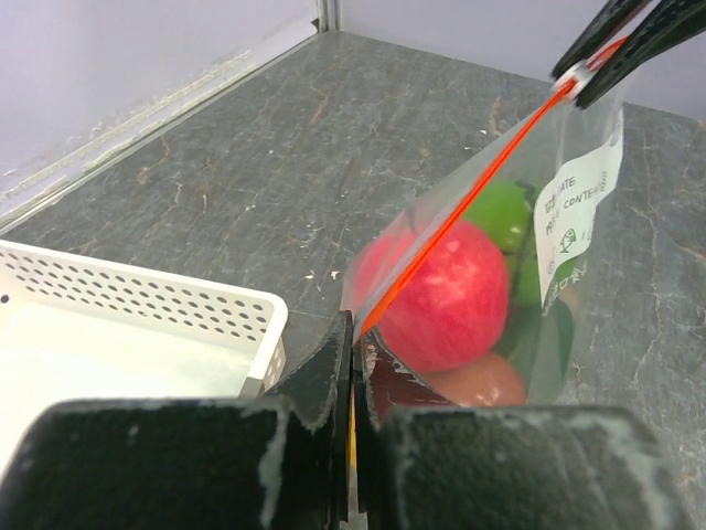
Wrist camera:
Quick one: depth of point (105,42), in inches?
21.1 in.
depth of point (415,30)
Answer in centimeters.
77.4 cm.
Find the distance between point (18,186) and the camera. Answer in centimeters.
50.8 cm.
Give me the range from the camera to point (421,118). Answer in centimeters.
61.2 cm.
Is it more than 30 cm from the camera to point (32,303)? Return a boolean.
True
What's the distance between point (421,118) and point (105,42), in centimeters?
42.2 cm.
